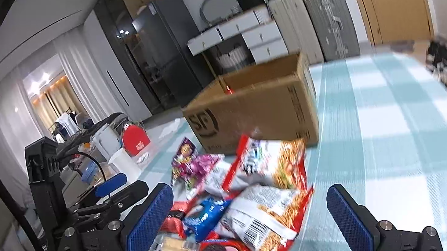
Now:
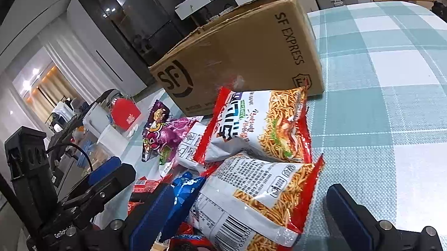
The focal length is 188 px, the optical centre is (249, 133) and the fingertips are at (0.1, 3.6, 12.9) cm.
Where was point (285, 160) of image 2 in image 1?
[289, 189]
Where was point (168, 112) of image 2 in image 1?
[194, 148]
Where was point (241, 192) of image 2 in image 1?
[261, 205]
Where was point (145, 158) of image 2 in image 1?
[173, 183]
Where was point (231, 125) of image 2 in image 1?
[252, 165]
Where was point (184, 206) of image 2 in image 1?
[214, 219]
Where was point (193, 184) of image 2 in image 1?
[223, 204]
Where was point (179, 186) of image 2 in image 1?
[209, 206]
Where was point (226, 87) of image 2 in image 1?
[245, 134]
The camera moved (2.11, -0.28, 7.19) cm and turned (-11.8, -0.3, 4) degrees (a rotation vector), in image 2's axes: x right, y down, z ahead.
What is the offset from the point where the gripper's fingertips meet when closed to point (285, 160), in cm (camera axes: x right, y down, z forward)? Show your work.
Match in image 1: (289, 189)
Lens distortion: too large to triangulate
Depth by eye ≈ 13.6 cm
Right of the camera = (x − centre x) × depth / focal length = (285 − 249) × 13.6 / 188 = 2.6 cm
Down from the camera = (y − centre y) × depth / focal length = (160 − 133) × 13.6 / 188 = 2.0 cm
From the fingertips = (right, down, depth) − fingertips = (2.6, 2.0, 13.6) − (0.1, 3.6, 12.9) = (2.5, -1.6, 0.7) cm
Between the fingers? maybe
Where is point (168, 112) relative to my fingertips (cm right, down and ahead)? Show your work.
Match in image 1: (194, 148)
Lens distortion: too large to triangulate
Depth by eye ≈ 26.5 cm
Right of the camera ≈ -12.3 cm
Down from the camera ≈ -3.1 cm
From the fingertips = (right, down, depth) − fingertips = (-12.3, -3.1, 26.5) − (0.1, 3.6, 12.9) = (-12.4, -6.7, 13.6) cm
Between the fingers? no
